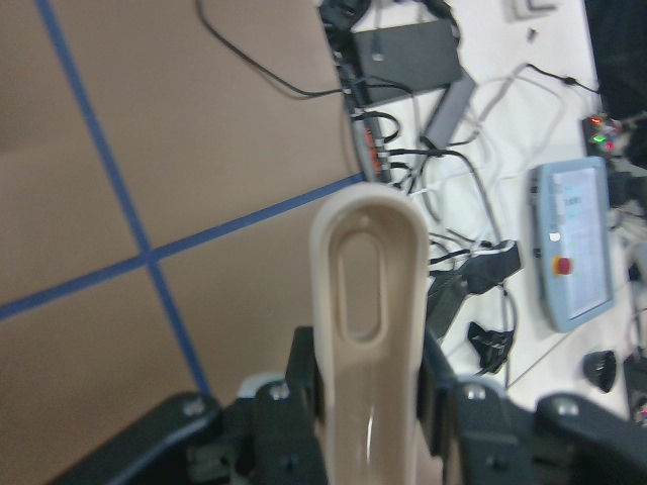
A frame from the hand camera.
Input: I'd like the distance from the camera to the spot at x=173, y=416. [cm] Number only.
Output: 9.7
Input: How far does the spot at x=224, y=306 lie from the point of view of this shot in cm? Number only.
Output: 44.9
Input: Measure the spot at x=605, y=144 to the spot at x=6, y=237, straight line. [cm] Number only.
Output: 95.9
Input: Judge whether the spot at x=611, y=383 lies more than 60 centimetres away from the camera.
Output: Yep
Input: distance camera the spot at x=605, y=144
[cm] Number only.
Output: 90.1
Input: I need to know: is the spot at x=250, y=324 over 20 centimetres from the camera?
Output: Yep
